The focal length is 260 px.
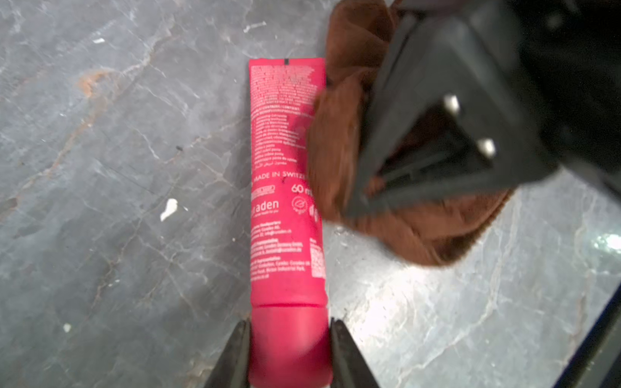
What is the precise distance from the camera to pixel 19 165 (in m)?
0.118

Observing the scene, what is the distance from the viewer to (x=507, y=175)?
0.100 meters

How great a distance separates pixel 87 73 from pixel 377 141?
16.2 cm

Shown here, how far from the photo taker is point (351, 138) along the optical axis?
0.356ft

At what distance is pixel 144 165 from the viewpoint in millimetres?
129

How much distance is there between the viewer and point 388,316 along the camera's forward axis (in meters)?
0.136

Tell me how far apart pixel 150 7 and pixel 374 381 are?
0.682 feet

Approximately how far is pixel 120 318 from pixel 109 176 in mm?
66

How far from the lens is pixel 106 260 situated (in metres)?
0.117

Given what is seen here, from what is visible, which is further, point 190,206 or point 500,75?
point 190,206

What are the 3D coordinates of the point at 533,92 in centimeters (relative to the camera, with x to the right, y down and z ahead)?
(6.5, -2.8, 8.1)

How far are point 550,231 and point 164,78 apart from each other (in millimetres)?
239

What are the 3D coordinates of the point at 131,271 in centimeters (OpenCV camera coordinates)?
(-8.7, 3.5, 11.8)

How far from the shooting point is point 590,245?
165 mm

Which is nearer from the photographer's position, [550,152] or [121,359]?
[550,152]

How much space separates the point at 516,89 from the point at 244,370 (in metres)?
0.109

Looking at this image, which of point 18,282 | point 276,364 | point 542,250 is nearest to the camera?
point 276,364

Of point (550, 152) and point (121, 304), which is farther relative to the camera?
point (121, 304)

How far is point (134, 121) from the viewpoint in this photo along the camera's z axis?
0.132m

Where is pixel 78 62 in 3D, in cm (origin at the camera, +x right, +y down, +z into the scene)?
(-13.3, -7.1, 13.3)

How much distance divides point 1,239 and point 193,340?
0.103 metres

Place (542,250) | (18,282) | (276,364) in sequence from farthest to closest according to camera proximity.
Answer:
1. (542,250)
2. (18,282)
3. (276,364)

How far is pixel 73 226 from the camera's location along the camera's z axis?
0.117 metres
